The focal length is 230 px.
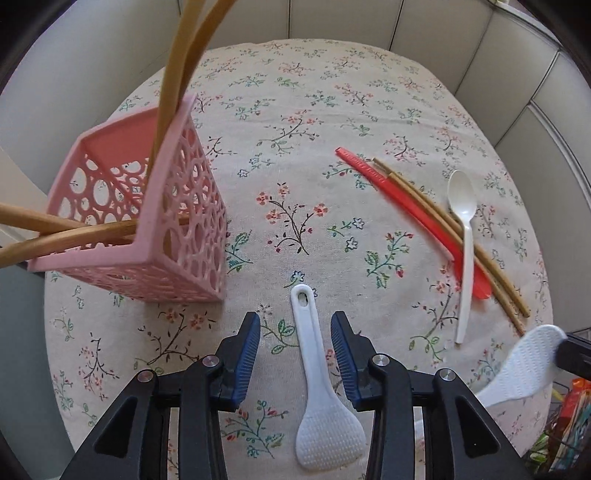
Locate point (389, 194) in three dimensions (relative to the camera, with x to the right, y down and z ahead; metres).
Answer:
(0.078, -0.054, 0.175)

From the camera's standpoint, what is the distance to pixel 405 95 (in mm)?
248

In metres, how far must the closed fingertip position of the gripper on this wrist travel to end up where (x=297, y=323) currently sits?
0.012

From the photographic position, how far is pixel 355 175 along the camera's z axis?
0.596 ft

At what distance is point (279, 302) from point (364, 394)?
0.294 feet

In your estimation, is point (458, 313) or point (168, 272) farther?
point (458, 313)

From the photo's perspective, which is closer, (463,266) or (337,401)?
(337,401)

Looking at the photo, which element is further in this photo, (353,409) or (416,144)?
(416,144)

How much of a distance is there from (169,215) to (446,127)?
342mm

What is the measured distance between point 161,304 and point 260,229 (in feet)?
0.297

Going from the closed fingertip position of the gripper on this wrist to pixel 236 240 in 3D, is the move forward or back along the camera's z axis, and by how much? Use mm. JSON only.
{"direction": "forward", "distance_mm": 27}

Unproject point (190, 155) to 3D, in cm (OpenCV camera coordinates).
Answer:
(-4.6, -4.6, 8.4)

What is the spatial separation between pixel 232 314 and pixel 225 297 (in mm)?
12

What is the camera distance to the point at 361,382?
0.069 metres

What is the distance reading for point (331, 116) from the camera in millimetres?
214

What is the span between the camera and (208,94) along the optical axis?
22.7 centimetres

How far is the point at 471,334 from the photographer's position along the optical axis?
141 millimetres

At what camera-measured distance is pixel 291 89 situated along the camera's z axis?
231 millimetres

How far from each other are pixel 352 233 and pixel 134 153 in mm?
153

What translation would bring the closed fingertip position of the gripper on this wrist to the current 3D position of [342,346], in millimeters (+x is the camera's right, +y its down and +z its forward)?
(20, 3, -38)

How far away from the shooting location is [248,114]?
8.28 inches

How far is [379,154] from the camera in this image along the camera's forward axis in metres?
0.195

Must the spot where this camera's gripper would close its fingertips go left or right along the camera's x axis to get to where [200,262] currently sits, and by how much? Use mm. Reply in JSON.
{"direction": "left", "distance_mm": 45}

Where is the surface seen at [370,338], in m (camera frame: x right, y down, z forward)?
(0.049, 0.052, 0.139)

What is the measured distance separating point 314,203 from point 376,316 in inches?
3.70

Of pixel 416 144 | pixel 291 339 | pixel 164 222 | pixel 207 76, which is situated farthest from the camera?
pixel 207 76

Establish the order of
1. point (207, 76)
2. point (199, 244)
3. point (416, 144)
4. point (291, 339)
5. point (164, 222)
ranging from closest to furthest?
point (164, 222) → point (199, 244) → point (291, 339) → point (416, 144) → point (207, 76)
